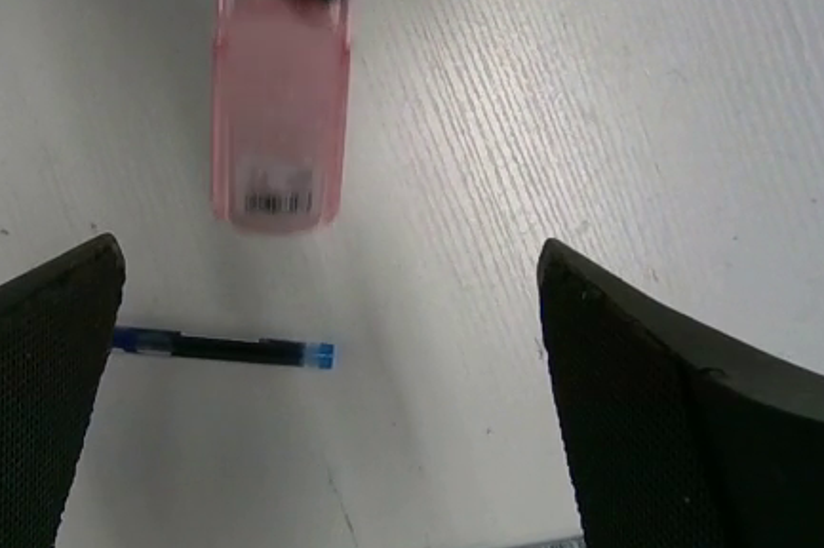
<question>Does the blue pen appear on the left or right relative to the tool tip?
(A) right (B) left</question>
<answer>(B)</answer>
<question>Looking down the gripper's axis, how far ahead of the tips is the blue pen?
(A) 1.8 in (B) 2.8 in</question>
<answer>(A)</answer>
